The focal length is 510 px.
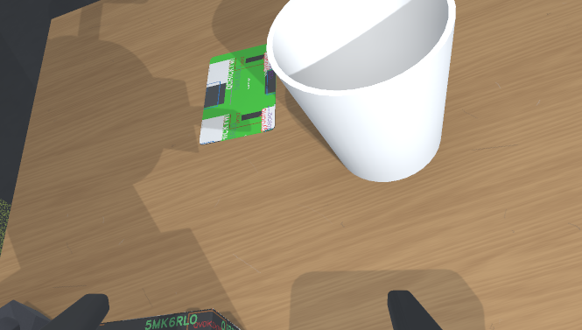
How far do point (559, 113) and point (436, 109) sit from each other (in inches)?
3.26

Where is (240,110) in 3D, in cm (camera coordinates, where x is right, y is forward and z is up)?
(-3.5, 35.2, 3.7)

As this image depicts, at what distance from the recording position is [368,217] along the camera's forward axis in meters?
0.27

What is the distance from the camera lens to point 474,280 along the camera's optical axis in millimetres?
236

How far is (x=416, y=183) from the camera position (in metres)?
0.28

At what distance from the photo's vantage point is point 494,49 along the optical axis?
0.31 metres

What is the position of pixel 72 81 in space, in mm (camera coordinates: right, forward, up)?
(-183, 438, 70)

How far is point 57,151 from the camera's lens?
1.281 ft

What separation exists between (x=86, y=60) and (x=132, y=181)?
0.526 ft

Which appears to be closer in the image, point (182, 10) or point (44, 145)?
point (44, 145)

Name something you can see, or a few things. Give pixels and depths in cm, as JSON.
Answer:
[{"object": "cup", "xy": [368, 49], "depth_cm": 28.8}, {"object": "card", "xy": [239, 95], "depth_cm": 36.1}]

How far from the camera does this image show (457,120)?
0.29 m

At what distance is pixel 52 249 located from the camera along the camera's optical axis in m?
0.34

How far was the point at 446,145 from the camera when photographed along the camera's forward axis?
0.28m

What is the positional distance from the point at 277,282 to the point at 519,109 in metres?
0.17

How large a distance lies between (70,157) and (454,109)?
0.27 m
